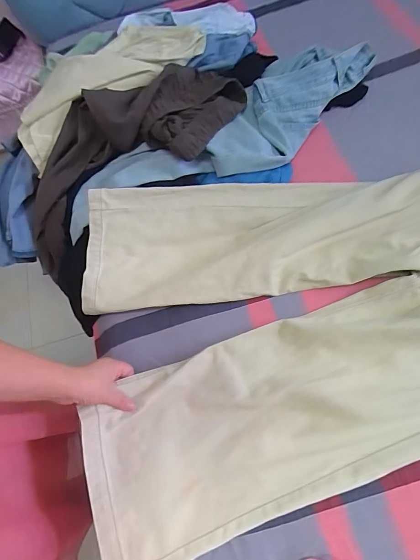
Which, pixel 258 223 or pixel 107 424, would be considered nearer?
pixel 107 424

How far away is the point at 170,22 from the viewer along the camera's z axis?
0.812 m

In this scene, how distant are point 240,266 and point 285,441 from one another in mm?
299

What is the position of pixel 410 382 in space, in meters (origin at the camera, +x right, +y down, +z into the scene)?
(0.320, 0.163, 0.533)

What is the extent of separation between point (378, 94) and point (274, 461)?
2.684 feet

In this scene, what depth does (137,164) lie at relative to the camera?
0.720m

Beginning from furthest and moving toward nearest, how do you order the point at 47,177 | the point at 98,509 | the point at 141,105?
the point at 47,177, the point at 141,105, the point at 98,509

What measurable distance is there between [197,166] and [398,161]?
535 millimetres

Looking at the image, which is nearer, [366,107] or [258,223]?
[258,223]

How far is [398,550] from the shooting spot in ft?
1.541

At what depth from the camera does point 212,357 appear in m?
0.567

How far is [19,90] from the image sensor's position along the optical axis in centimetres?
110.5

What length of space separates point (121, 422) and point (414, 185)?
679 millimetres

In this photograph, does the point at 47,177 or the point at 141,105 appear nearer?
the point at 141,105

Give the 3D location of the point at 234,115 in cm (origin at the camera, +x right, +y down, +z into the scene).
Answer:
(5.3, -34.8, 70.7)

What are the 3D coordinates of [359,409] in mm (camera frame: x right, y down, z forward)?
(233, 201, 519)

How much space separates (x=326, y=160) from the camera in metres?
0.850

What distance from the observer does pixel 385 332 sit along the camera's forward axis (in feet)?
1.778

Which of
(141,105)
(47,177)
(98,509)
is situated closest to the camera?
(98,509)

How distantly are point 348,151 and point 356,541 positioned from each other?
796mm

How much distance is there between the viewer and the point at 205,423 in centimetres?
54.1

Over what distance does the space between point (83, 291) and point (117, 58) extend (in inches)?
20.20

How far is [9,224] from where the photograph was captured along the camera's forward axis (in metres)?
0.773
